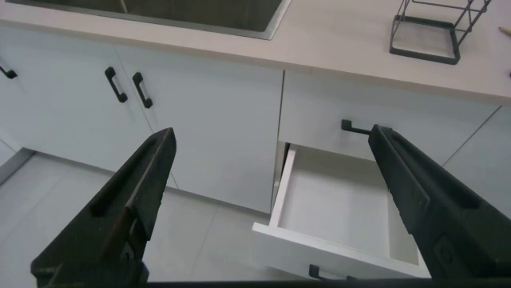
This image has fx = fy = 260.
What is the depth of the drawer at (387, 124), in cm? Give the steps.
Actual size ≈ 37.5 cm
Edge pixels: (282, 107), (468, 138)
Apparent size = √((468 − 282)² + (138 − 107)²) = 189 px
Distance from the camera = focal length × actual size ÷ apparent size = 260 × 37.5 ÷ 189 = 51.6 cm
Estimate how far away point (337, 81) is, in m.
0.49
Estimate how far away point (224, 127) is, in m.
0.69
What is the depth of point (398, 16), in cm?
57.2
